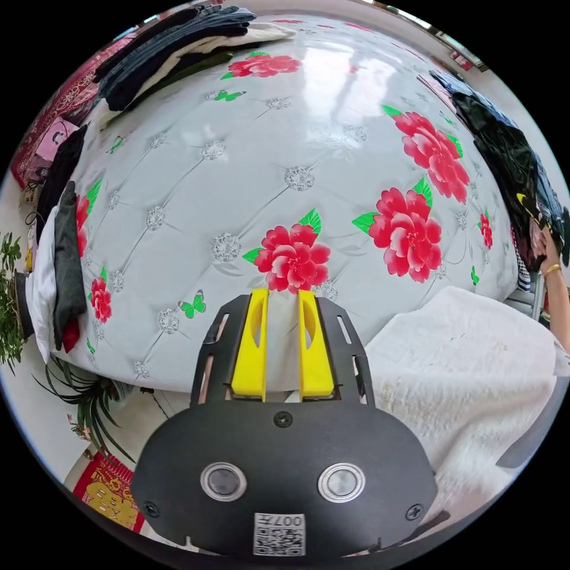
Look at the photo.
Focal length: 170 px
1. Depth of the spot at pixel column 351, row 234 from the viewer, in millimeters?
207
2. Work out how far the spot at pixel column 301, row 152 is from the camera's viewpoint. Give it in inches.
7.4
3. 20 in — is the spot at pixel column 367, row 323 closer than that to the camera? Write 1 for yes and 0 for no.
1
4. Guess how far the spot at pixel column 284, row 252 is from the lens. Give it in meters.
0.209
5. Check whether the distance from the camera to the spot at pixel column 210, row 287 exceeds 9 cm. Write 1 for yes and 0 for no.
1
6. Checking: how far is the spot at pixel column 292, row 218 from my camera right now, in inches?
8.0
